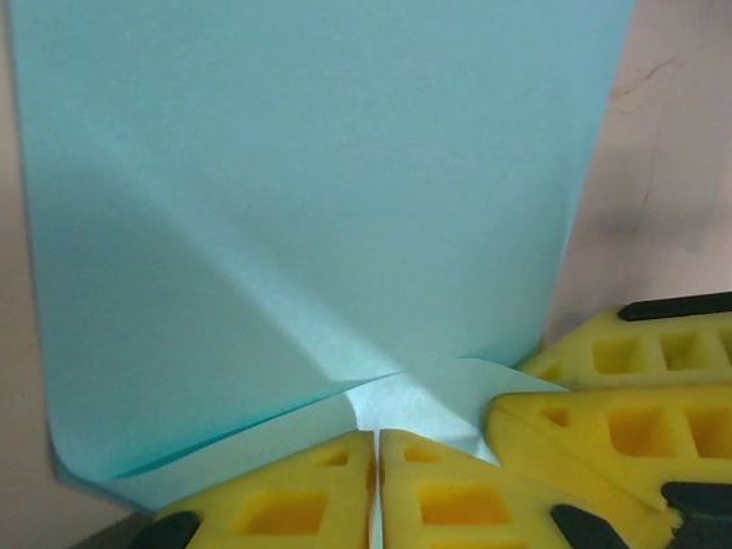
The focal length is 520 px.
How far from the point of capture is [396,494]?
68 mm

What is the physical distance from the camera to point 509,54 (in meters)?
0.086

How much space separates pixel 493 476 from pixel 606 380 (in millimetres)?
46

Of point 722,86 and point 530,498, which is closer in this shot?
point 530,498

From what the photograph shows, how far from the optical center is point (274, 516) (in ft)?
0.237

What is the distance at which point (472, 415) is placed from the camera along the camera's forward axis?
0.112 m

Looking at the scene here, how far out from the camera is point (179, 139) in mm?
55

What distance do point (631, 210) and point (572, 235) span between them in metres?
0.030

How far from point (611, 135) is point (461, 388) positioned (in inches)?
2.67

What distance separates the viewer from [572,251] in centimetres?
12.3

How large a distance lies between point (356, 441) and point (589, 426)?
0.045 metres

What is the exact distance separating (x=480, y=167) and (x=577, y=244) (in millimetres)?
47

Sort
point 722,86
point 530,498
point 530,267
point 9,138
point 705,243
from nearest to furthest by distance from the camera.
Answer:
point 9,138 → point 530,498 → point 530,267 → point 722,86 → point 705,243

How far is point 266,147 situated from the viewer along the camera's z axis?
0.062 metres

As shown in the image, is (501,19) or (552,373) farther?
(552,373)

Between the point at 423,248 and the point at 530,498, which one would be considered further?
the point at 423,248

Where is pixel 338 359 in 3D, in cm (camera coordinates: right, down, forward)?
(-0.4, 1.3, 8.1)

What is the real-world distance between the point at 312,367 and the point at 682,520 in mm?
62

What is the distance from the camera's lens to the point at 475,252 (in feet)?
0.317

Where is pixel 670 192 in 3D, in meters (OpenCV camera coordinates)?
(0.091, -0.024, 0.152)

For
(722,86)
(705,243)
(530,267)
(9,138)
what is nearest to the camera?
(9,138)

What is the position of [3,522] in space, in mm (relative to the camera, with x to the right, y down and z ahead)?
(-39, 27, 56)

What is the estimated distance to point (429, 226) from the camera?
86mm
